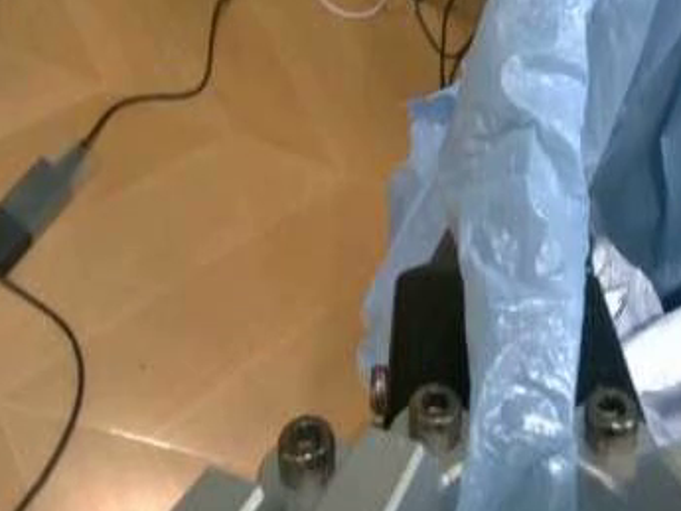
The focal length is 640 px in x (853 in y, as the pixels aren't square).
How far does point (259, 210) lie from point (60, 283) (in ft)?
0.959

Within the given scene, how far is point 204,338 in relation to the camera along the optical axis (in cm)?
97.6

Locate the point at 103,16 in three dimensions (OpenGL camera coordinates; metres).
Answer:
(-0.385, 0.296, -1.125)

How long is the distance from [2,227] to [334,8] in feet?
2.046

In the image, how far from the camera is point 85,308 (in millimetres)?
958

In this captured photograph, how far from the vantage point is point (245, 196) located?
1.067 m

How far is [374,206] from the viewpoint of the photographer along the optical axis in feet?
3.596

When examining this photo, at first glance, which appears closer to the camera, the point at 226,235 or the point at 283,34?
the point at 226,235

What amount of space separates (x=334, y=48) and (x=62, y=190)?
0.495 meters

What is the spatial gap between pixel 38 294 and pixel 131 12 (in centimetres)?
40.0

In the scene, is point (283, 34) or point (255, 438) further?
point (283, 34)

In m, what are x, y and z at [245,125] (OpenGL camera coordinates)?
(-0.153, 0.163, -1.110)

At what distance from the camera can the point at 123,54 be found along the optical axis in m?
1.110

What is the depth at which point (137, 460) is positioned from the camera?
0.902 metres

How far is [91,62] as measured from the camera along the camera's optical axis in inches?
42.94

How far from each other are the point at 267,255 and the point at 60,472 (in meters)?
0.358

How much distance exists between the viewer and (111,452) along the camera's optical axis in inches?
35.42

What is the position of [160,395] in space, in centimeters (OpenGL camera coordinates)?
(-24.4, -14.7, -93.7)

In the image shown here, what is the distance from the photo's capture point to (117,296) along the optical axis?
0.972m

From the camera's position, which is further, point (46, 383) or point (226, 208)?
point (226, 208)

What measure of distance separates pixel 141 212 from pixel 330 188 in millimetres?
297
